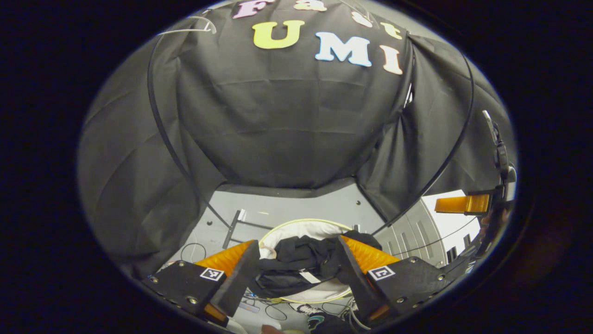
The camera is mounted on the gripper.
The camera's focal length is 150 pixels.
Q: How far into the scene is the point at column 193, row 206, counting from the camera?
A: 0.832 m
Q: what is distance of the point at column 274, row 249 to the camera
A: 0.503 m
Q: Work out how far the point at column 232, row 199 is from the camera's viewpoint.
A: 1.072 m
